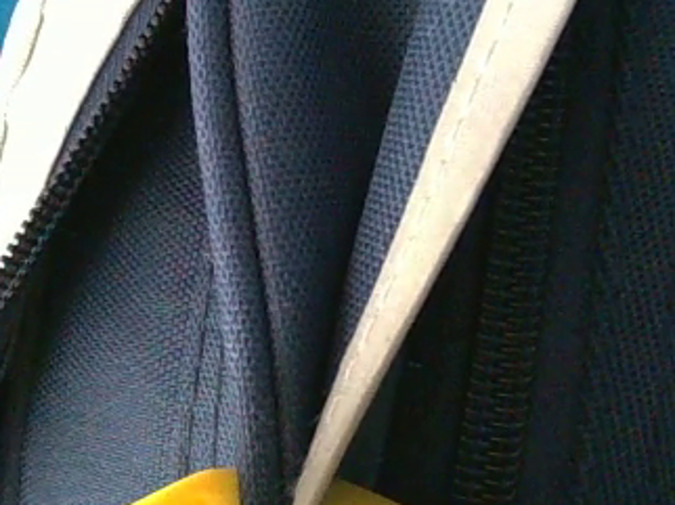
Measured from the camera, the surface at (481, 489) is 3.8 inches away.
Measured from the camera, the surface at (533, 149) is 3.7 inches away.
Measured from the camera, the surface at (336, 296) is 3.4 inches away.
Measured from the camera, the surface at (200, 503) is 3.2 inches away.
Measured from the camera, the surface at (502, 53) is 2.8 inches away.
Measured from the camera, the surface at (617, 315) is 3.8 inches away.
